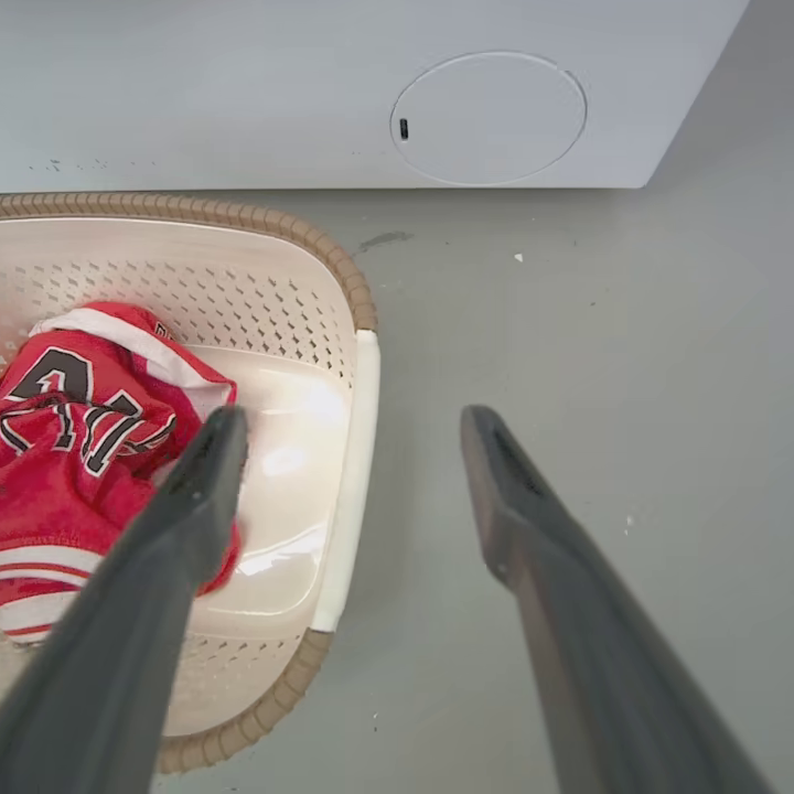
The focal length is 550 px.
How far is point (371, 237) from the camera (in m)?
0.430
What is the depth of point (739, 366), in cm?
35.5
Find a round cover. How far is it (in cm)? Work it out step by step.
Pixel: (490, 118)
Edge pixels: (392, 124), (585, 113)
Span in pixels = √((585 − 392)² + (124 − 113)²) = 193 px
Physical span ≈ 11.7 cm
Distance = focal length × physical span / span in pixels = 550 × 11.7 / 193 = 33.3 cm
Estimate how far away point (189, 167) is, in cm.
41.5
